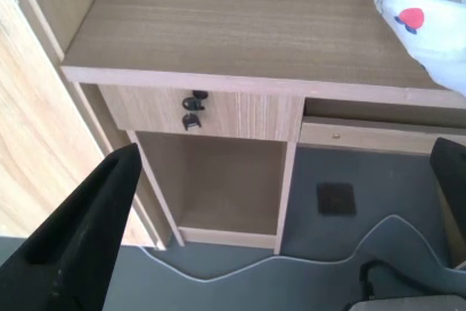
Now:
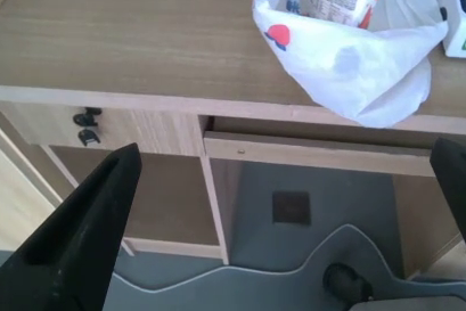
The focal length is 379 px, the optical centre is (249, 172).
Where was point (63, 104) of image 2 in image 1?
[175, 87]
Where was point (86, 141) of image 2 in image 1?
[187, 126]
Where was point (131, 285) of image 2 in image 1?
[183, 275]
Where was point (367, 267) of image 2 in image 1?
[416, 256]
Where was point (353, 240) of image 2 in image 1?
[400, 230]
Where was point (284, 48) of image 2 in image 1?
[414, 31]
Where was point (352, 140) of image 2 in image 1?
[446, 125]
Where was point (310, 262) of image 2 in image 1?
[359, 252]
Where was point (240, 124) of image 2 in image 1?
[337, 109]
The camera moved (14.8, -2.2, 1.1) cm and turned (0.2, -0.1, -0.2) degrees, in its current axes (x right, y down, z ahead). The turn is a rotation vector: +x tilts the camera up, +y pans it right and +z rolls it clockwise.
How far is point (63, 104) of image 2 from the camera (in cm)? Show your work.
In image 1: (175, 87)
Lens distortion: small
Corrected for the turn = (175, 87) rotated by (-0.2, 0.1, 0.2) degrees = (176, 88)
Disparity in x = 176 - 63 = 113 px
Pixels from centre = 176 - 249 = -73 px
Depth = (focal length * move right - pixels from centre * move ahead) / disparity = (379 * 14.8 - (-73) * 1.1) / 113 = (5609.2 - (-80.3)) / 113 = 5689.5 / 113 = 50.3 cm
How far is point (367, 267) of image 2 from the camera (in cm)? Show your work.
In image 1: (416, 256)
Lens distortion: small
Corrected for the turn = (416, 256) rotated by (-0.2, 0.1, 0.2) degrees = (417, 258)
Disparity in x = 417 - 367 = 50 px
Pixels from centre = 417 - 249 = 168 px
Depth = (focal length * move right - pixels from centre * move ahead) / disparity = (379 * 14.8 - 168 * 1.1) / 50 = (5609.2 - 184.8) / 50 = 5424.4 / 50 = 108.5 cm
